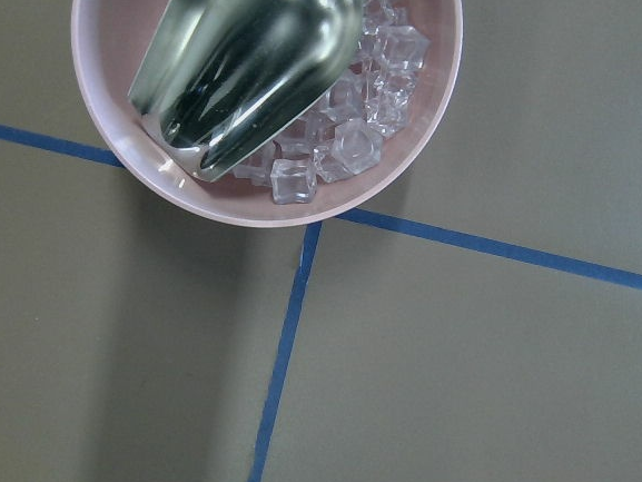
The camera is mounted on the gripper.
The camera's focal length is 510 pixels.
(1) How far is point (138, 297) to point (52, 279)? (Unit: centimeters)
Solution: 6.3
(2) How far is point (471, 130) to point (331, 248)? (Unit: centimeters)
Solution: 12.7
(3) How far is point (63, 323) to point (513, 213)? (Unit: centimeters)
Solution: 33.0
